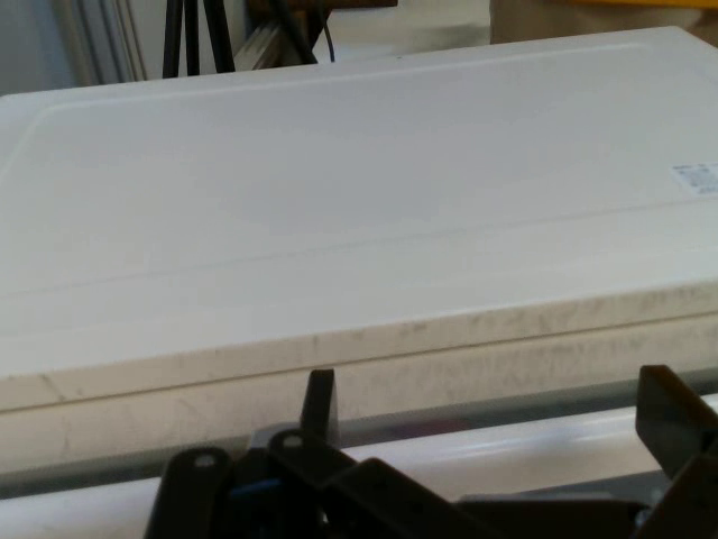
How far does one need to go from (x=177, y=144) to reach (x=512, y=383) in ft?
0.820

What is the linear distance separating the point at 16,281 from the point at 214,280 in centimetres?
8.7

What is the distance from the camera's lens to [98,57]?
1.022 meters

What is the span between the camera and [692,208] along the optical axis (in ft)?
1.008

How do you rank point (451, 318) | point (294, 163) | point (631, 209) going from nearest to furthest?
point (451, 318), point (631, 209), point (294, 163)

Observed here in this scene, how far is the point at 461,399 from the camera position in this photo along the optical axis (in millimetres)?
278

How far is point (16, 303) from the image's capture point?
0.922 feet

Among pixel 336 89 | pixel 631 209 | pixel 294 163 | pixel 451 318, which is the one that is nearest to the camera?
pixel 451 318

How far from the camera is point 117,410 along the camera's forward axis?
25.8 centimetres

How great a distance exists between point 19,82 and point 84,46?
15.7 centimetres

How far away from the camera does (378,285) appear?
0.903 feet

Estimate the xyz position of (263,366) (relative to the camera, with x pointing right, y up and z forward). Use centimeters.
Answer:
(-3.7, -3.7, 25.7)

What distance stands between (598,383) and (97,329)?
0.203m

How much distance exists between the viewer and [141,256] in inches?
12.06

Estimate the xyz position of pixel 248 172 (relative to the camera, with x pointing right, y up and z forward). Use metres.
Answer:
(-0.061, 0.053, 0.372)

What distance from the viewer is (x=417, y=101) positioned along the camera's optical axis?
0.444 meters

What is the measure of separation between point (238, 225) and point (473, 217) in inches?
4.40

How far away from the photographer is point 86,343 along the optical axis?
0.257 m

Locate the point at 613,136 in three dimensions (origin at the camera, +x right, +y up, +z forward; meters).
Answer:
(0.139, 0.073, 0.376)

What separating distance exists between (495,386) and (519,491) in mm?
54

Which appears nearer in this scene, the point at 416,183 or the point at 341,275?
the point at 341,275

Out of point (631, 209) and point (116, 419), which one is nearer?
point (116, 419)

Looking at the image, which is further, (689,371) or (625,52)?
(625,52)
